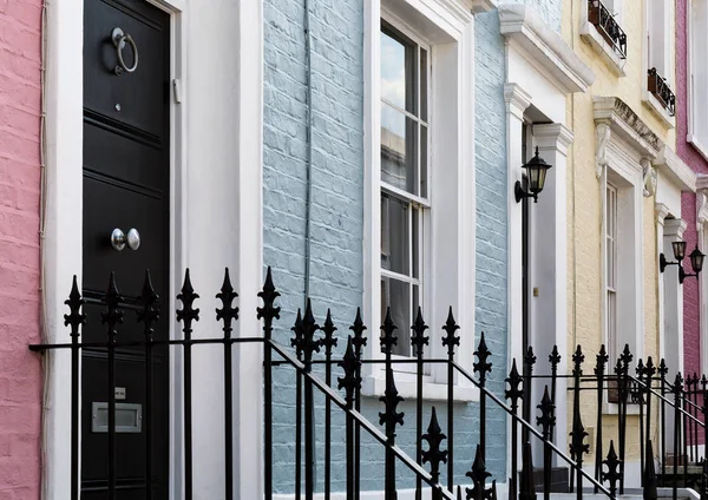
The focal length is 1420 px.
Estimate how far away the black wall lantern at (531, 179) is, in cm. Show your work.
Endpoints: (538, 146), (516, 202)
True span ≈ 40.8 cm
Span in pixels = √((538 - 516)² + (202 - 146)²) = 60 px
Depth = focal length · true span / span in pixels = 1420 · 40.8 / 60 = 965.6 cm
